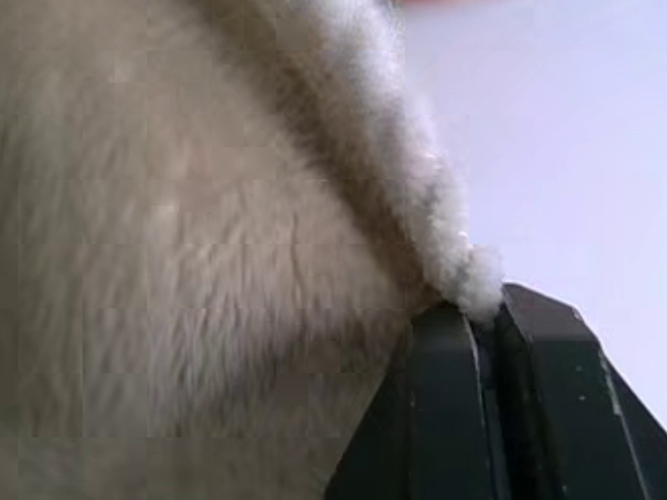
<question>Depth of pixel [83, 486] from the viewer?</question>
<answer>about 9 centimetres</answer>
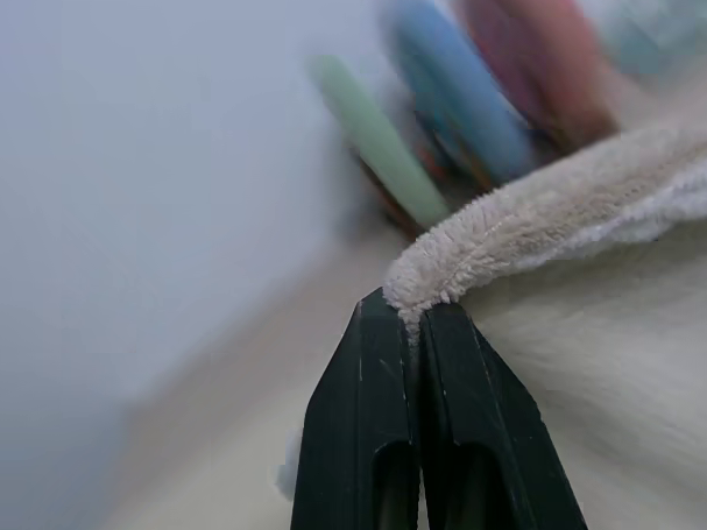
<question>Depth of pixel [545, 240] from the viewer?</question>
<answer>about 9 centimetres</answer>
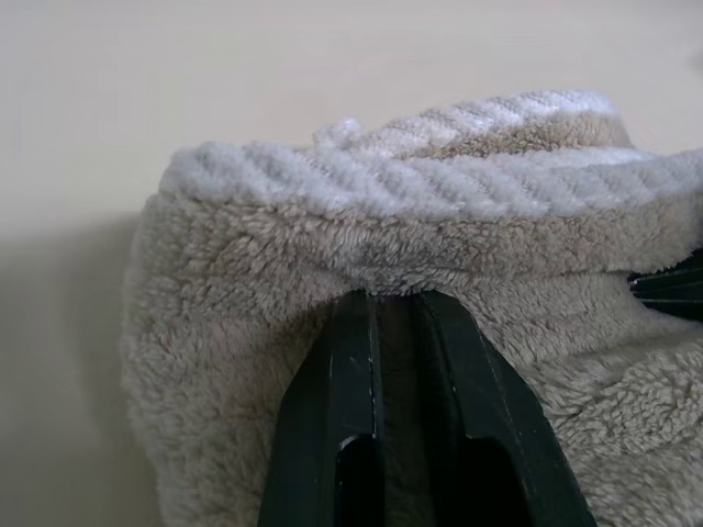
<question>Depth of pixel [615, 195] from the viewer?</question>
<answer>about 10 centimetres</answer>
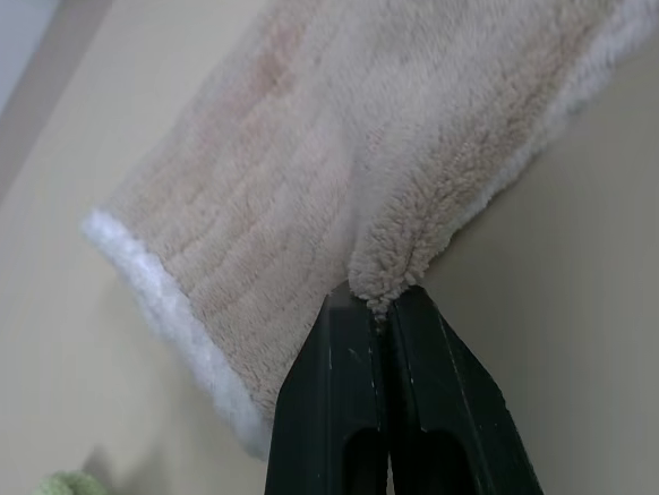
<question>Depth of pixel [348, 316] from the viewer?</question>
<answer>about 7 centimetres</answer>
